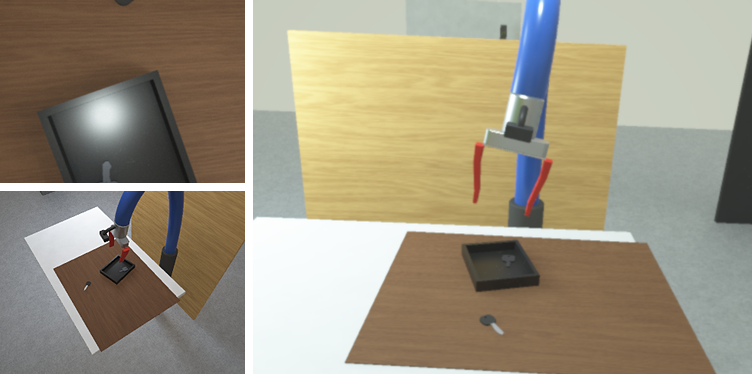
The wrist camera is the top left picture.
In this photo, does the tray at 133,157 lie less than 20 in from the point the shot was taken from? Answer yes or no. Yes.
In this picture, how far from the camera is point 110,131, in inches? 10.9 in.
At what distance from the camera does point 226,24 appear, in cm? 29.4 cm.
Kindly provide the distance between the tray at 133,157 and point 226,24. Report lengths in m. 0.181 m.
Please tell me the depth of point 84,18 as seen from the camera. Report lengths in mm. 281 mm.
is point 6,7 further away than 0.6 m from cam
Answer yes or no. No.
